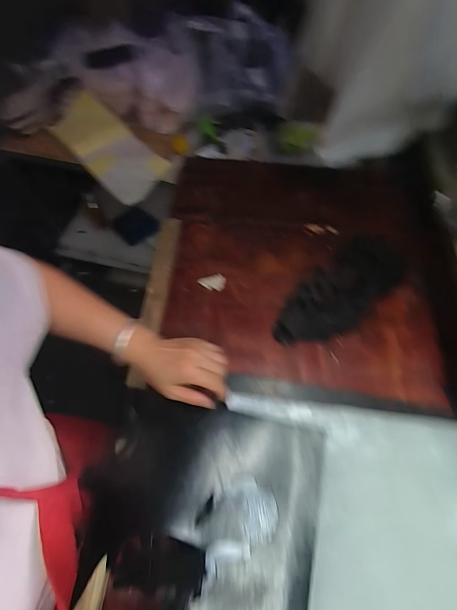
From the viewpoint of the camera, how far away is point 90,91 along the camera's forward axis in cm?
92.1

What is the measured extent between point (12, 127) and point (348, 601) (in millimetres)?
1330

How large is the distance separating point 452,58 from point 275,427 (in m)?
0.484

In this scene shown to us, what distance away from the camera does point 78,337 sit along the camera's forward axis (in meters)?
0.417

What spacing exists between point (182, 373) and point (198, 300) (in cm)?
19.3

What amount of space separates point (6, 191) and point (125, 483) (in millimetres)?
1379

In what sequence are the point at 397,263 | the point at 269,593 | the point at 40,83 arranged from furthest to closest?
the point at 40,83
the point at 397,263
the point at 269,593

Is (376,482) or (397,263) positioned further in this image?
(397,263)

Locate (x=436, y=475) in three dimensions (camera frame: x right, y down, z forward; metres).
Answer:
(0.268, 0.220, 0.399)

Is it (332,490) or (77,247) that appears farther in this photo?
(77,247)

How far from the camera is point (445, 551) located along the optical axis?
36.6cm

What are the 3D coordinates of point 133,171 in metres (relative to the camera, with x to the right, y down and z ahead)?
(-0.288, -0.406, 0.937)

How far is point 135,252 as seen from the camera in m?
1.300

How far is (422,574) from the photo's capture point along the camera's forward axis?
36.2 cm

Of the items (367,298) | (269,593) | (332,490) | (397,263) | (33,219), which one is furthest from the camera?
(33,219)

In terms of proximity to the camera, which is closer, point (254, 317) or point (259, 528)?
point (259, 528)

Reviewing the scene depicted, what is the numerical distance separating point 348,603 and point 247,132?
107.4cm

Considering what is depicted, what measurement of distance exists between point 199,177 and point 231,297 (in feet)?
0.998

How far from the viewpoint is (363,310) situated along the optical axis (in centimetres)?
52.9

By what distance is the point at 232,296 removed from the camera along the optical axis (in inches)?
22.54

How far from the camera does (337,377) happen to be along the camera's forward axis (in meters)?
0.518

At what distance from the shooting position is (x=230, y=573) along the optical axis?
0.356 m

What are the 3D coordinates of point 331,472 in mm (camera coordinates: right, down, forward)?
(134, 218, 403)
